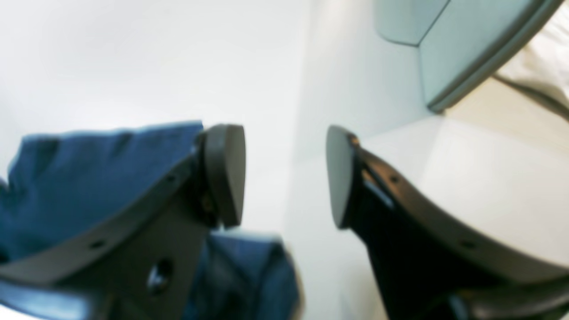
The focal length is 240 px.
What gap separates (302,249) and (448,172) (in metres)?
0.18

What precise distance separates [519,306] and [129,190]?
0.25m

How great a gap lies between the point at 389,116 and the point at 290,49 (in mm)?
147

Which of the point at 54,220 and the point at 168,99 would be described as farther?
the point at 168,99

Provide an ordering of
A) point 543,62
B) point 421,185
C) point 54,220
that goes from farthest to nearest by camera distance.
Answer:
point 543,62, point 421,185, point 54,220

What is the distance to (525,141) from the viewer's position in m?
0.30

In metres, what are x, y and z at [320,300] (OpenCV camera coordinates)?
(0.029, 0.115, 0.200)

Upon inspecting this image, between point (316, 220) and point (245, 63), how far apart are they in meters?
0.20

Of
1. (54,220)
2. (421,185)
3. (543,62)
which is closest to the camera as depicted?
(54,220)

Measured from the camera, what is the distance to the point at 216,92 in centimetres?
26.7

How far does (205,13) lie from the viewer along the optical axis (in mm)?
315

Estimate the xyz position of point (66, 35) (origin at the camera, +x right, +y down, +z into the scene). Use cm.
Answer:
(-24.8, -14.1, 27.2)

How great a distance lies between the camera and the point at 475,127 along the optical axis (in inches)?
11.57

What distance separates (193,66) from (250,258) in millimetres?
218

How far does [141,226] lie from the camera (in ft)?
0.20

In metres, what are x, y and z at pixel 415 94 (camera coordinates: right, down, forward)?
(0.163, -0.083, 0.304)

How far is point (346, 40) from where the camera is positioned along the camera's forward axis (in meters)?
0.33

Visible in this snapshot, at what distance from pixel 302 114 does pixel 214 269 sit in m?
0.17

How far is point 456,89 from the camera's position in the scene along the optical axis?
0.26 meters

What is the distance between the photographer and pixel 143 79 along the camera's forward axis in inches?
10.27

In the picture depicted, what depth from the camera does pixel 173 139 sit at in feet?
0.78

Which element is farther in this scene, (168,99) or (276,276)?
(168,99)
